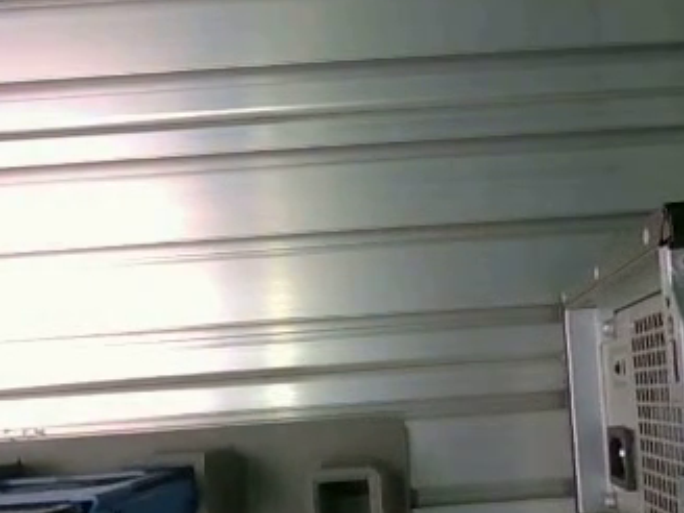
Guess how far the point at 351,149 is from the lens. roughly 15.3 in
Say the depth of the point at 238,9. roughly 16.0 in
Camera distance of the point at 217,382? roughly 14.9 in
